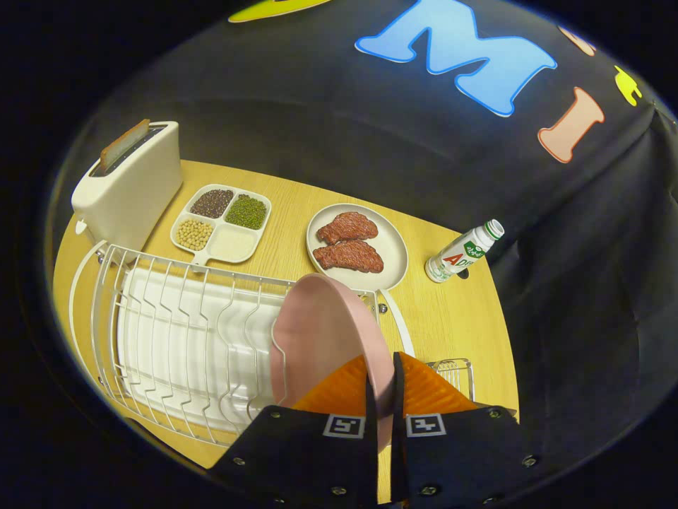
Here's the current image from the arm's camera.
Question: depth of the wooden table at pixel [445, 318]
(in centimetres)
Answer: 42.2

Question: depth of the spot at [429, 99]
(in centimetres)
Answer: 32.4

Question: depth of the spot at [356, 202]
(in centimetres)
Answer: 55.1

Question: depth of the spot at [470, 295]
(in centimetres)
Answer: 48.9

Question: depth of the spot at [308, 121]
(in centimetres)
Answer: 39.4

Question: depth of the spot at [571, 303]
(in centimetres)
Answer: 46.2

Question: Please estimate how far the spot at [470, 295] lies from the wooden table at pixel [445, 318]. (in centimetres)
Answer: 12.9

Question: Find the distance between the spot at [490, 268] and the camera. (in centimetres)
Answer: 83.5

